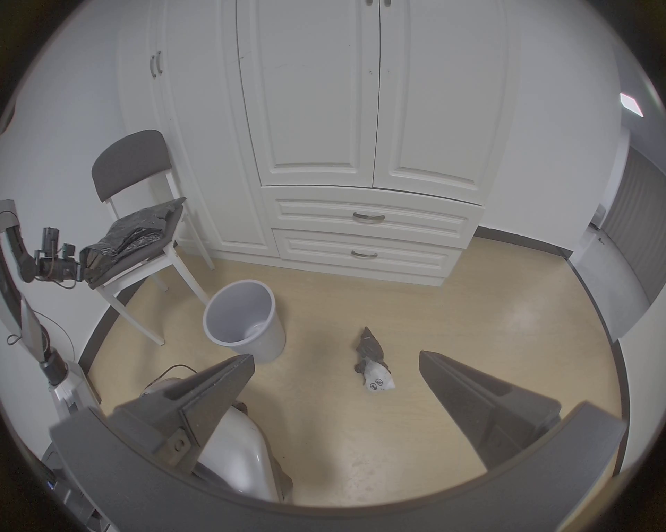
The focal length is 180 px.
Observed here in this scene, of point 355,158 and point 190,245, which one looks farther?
point 190,245

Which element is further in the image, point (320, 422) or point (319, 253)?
point (319, 253)

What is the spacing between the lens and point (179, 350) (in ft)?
1.923

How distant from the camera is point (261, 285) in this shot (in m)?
0.547

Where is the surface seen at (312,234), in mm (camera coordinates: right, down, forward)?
(-83, -131, 725)

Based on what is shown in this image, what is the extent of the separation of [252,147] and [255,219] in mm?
301

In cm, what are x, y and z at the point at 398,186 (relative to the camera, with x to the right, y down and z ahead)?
(21.0, -25.5, 52.1)

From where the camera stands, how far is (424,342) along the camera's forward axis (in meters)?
0.627

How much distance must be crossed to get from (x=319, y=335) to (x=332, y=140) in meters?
0.670

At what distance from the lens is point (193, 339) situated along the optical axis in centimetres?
63.3

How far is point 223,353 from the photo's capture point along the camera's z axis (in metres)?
0.603

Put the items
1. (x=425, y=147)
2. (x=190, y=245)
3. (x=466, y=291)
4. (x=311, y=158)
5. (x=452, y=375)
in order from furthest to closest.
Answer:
1. (x=190, y=245)
2. (x=466, y=291)
3. (x=311, y=158)
4. (x=425, y=147)
5. (x=452, y=375)

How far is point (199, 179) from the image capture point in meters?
0.613

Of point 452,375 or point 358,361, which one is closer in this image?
point 452,375

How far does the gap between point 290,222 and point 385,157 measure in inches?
16.48

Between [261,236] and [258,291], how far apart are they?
12.64 inches

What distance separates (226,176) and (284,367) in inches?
29.59

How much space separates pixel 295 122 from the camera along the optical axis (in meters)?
0.437

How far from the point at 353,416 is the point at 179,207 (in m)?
1.028

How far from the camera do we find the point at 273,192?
2.000 ft

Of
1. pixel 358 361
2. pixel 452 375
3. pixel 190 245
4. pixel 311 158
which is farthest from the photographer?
pixel 190 245

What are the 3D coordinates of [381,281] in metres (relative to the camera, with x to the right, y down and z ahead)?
(0.240, 0.070, 0.857)

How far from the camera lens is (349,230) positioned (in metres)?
0.668
